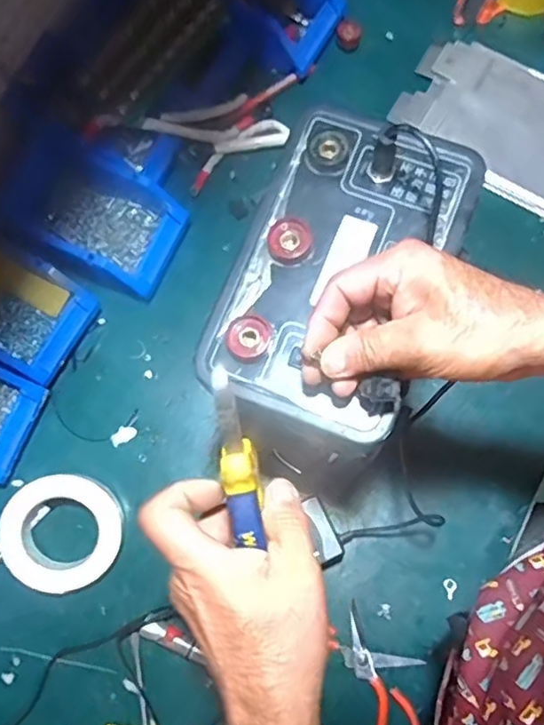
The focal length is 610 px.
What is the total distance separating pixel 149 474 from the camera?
0.69m

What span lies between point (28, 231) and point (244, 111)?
0.29 m

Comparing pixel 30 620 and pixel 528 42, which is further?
pixel 528 42

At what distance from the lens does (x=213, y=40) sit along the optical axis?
0.74m

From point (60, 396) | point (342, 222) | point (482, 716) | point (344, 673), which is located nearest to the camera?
point (482, 716)

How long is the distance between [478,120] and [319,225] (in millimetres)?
431

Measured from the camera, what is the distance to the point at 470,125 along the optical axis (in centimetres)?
75.5

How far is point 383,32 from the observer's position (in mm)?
811

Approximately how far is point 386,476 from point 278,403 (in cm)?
31.5

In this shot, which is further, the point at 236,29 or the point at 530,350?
the point at 236,29

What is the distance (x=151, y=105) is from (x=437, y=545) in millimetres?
598

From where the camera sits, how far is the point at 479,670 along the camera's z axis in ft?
1.21

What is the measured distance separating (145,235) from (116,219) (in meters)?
0.04

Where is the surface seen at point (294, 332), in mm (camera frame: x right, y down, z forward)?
(15, -19, 419)

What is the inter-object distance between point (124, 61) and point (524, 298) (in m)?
0.56

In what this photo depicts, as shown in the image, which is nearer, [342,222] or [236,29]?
[342,222]

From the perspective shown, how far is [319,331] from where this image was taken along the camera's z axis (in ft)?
1.20

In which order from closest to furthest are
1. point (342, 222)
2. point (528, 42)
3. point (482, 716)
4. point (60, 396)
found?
point (482, 716) → point (342, 222) → point (60, 396) → point (528, 42)

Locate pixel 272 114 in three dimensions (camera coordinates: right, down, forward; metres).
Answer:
(0.002, -0.310, 0.803)

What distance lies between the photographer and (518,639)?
13.82 inches

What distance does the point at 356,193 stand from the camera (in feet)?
1.45

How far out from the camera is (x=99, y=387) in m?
0.72

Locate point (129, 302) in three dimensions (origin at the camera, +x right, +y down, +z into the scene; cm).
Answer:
(-16.7, -6.8, 73.6)
